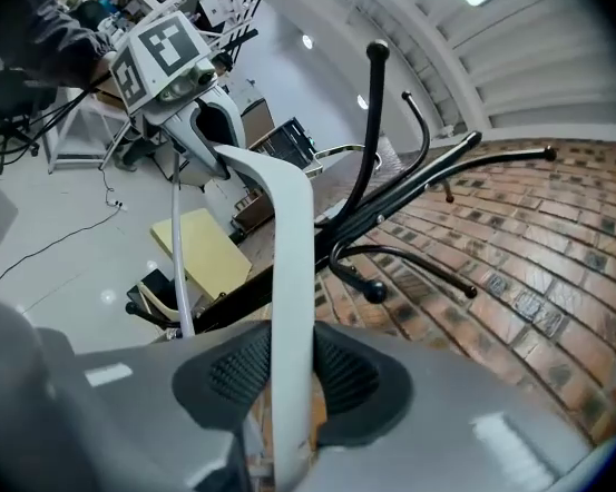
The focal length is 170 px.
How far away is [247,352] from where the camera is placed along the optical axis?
0.076 m

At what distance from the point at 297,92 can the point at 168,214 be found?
4652 mm

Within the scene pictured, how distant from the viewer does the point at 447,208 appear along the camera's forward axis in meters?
0.493

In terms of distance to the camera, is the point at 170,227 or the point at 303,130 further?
the point at 303,130

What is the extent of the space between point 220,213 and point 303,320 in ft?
11.540

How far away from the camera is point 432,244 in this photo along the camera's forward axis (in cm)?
43.3

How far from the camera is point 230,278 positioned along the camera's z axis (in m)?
1.008

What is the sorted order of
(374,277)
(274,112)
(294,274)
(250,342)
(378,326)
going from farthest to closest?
1. (274,112)
2. (374,277)
3. (378,326)
4. (294,274)
5. (250,342)

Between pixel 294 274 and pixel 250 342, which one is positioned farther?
pixel 294 274

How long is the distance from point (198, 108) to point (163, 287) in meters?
1.573

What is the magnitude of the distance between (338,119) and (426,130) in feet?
16.754

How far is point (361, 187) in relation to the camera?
0.652 feet

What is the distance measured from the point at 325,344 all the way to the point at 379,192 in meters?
0.230

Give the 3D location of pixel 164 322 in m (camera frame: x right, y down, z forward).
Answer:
(-0.268, 0.149, 0.241)

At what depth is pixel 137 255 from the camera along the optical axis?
1.047 metres

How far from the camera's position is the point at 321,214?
1.348 m

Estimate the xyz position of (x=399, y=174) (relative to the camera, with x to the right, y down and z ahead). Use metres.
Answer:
(0.150, -0.114, 0.246)

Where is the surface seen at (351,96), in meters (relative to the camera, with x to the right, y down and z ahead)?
(1.345, -4.290, 3.837)

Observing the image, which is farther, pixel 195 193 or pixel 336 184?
pixel 195 193

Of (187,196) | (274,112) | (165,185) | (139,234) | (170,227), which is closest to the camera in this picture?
(170,227)

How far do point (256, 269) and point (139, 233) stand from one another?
123.8cm

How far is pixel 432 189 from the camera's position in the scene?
0.634 meters

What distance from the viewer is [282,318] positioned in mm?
101
